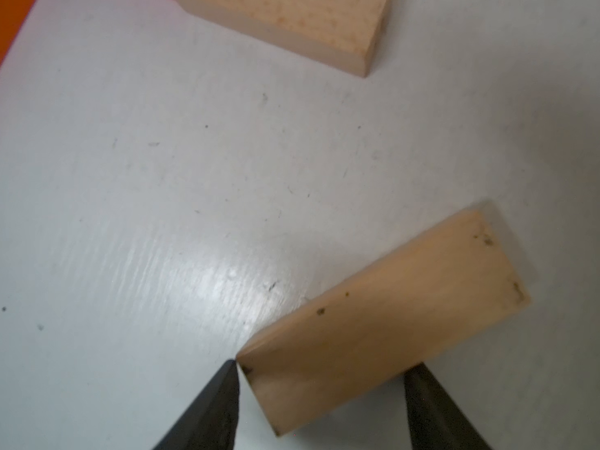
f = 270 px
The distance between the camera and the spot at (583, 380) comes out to 8.8cm.
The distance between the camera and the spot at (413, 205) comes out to 9.4cm.
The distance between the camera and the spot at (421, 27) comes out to 9.4cm.
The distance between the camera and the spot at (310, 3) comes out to 8.9cm.
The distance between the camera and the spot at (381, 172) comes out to 9.6cm.
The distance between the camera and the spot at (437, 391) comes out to 7.8cm.
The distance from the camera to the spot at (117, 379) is 11.9cm.
